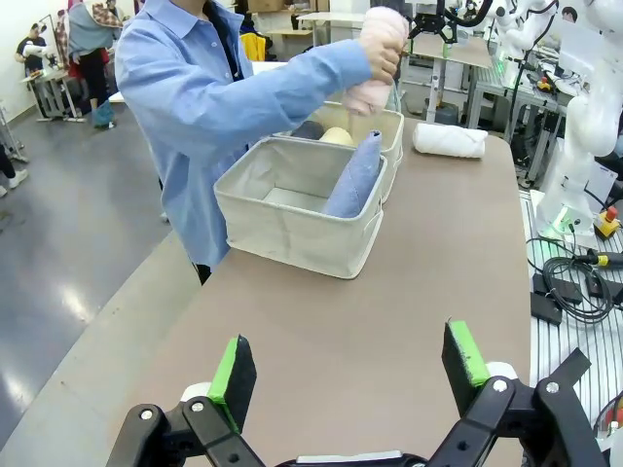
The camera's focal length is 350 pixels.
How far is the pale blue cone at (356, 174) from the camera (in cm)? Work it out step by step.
Real size ≈ 6.0 cm
Edges: (345, 169), (374, 184)
Apparent size = √((374 - 345)² + (184 - 169)²) = 33 px
Depth = focal length · real size / apparent size = 350 · 6.0 / 33 = 63.6 cm
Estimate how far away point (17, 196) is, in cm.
259.7
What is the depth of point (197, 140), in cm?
50.9
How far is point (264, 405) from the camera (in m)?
0.466
